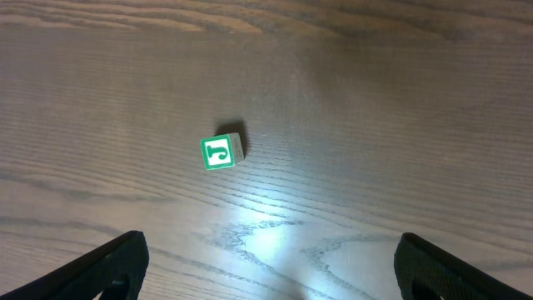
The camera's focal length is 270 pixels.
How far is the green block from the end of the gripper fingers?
0.160 meters
